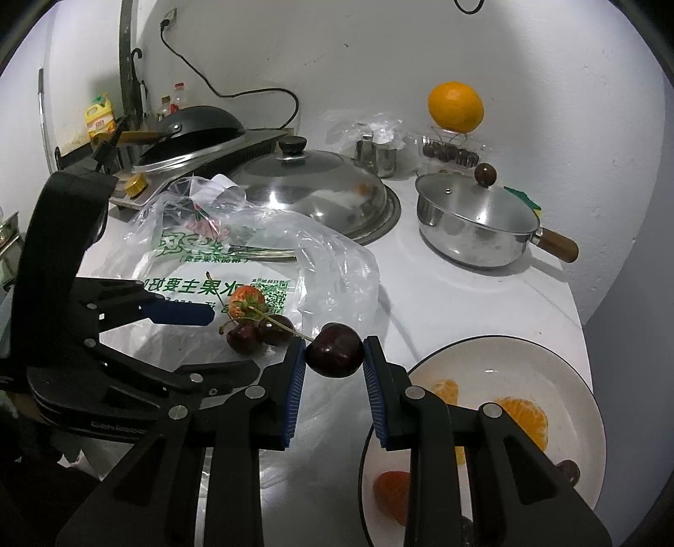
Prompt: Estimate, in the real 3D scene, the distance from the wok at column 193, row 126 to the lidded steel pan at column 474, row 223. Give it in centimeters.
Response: roughly 57.8 cm

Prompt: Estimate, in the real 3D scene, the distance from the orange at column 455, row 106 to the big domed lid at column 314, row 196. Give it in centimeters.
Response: roughly 25.9 cm

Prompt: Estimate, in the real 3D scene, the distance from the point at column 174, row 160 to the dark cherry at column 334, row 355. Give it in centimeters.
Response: roughly 44.8 cm

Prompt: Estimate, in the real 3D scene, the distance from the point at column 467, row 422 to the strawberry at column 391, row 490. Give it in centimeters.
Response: roughly 6.8 cm

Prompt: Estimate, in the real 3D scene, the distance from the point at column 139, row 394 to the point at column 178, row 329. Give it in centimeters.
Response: roughly 13.9 cm

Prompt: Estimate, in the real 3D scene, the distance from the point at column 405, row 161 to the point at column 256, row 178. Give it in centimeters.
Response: roughly 32.6 cm

